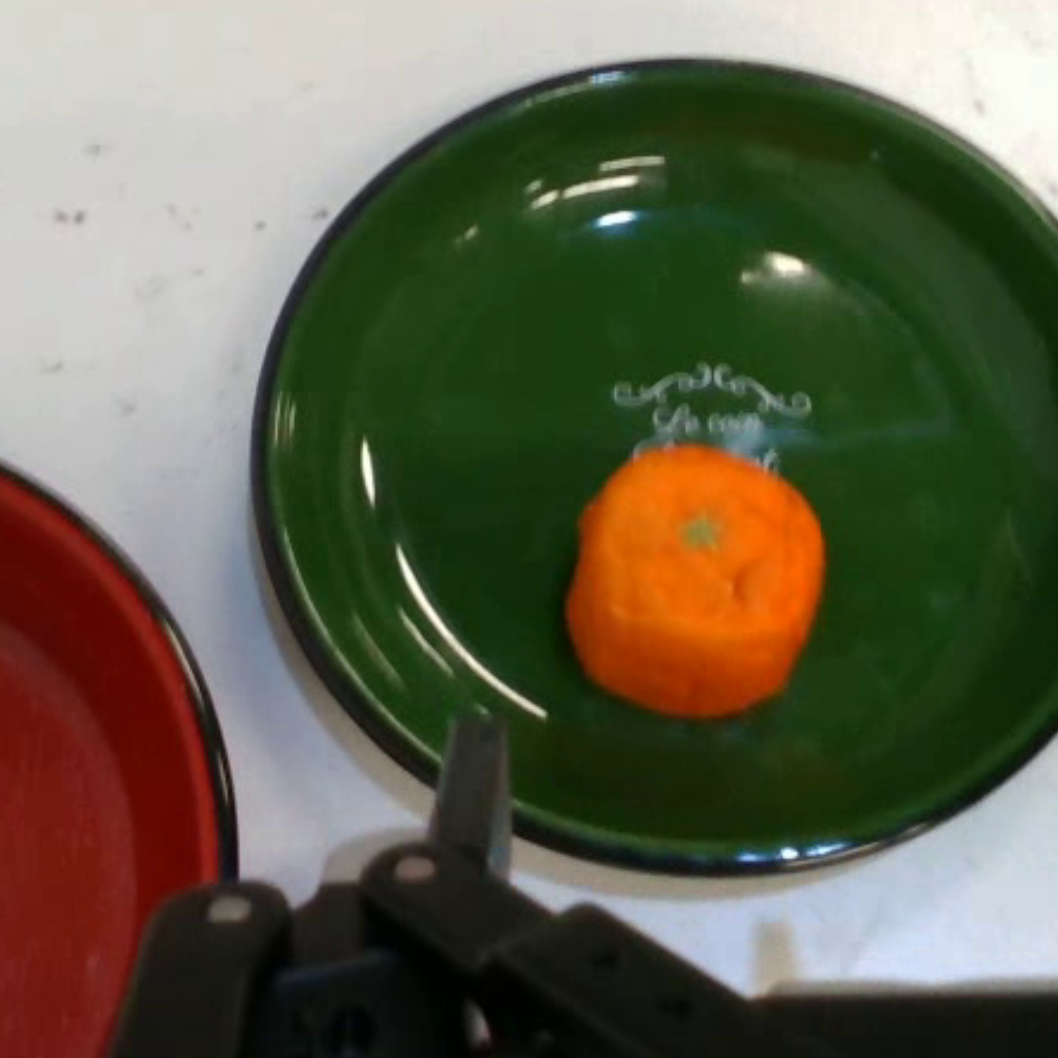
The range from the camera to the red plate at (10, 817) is 35.1 cm.
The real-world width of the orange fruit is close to 5.7 cm.
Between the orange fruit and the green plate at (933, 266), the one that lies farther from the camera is the green plate.
